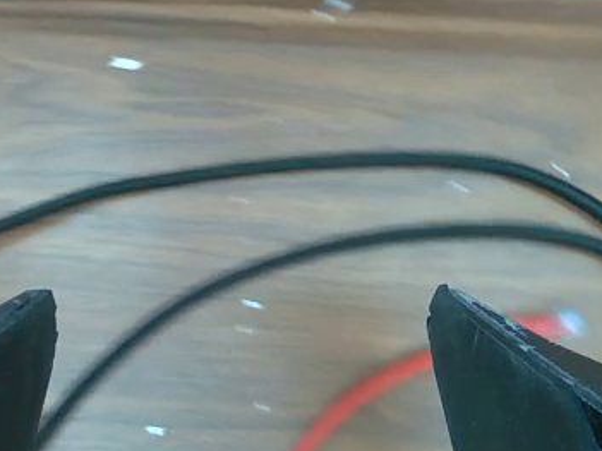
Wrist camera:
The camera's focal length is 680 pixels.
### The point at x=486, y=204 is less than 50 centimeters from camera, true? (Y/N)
Y

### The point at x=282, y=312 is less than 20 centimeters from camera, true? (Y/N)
N

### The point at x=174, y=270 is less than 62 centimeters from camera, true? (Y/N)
Y

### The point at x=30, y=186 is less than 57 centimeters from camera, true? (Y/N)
Y

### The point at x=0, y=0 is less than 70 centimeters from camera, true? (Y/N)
Y

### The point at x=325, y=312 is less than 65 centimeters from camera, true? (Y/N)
Y

